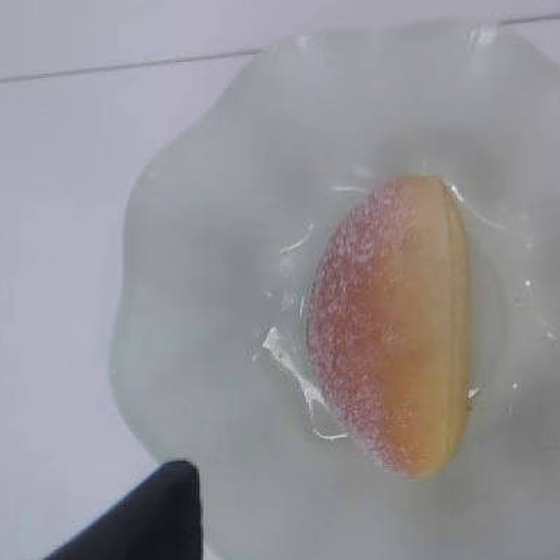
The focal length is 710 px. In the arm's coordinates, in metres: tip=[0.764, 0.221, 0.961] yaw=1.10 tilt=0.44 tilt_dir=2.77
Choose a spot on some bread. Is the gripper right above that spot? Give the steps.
Bread: at (394, 344)
Spot straight below the gripper: (398, 434)
Gap right in the picture ≈ -0.001 m
Gap up in the picture ≈ 0.032 m
Picture right, in the arm's axes = (cos(yaw), sin(yaw)) = (cos(1.10), sin(1.10)) = (0.454, 0.891)
Picture up, in the arm's axes = (-sin(yaw), cos(yaw)) = (-0.891, 0.454)
Move = gap right × picture right + gap up × picture up = -0.001 × (0.454, 0.891) + 0.032 × (-0.891, 0.454) = (-0.029, 0.014) m
New position = tip + move = (0.764, 0.221) + (-0.029, 0.014) = (0.735, 0.235) m
Length of the move = √((-0.029)² + 0.014²) = 0.032 m
Lined up (within 0.02 m)? 0.032 ≥ 0.02, so no
